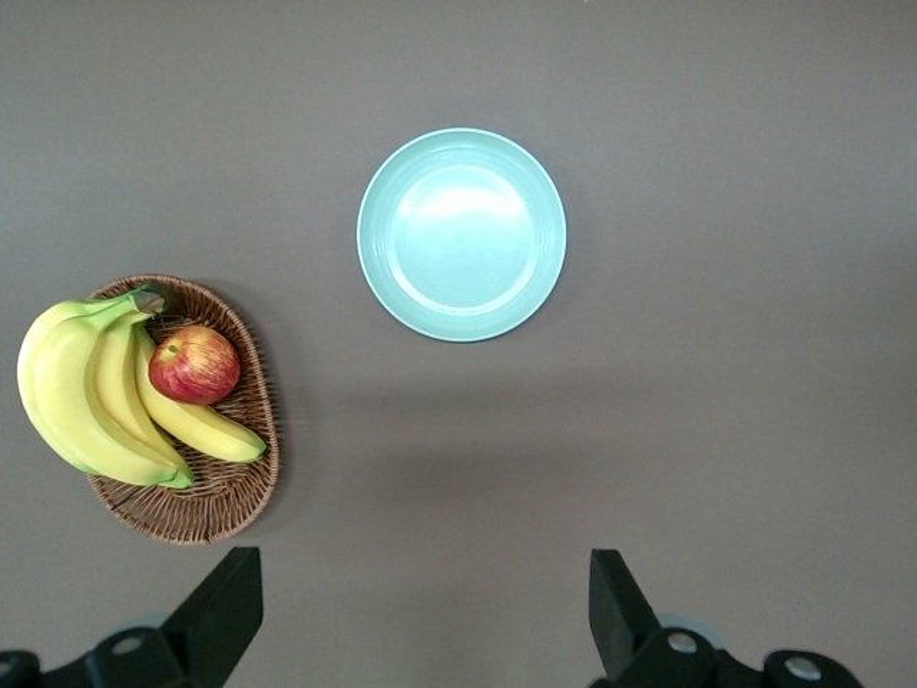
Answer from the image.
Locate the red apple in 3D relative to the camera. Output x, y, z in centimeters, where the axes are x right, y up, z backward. (-24.1, -1.4, -49.9)
